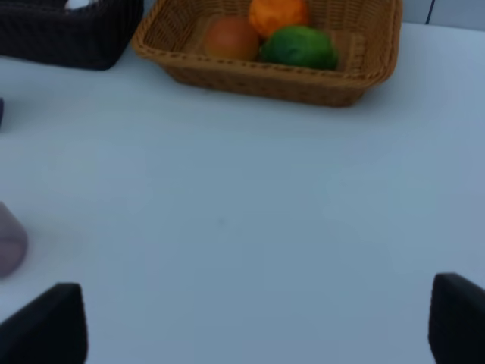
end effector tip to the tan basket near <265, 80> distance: 16.6 in
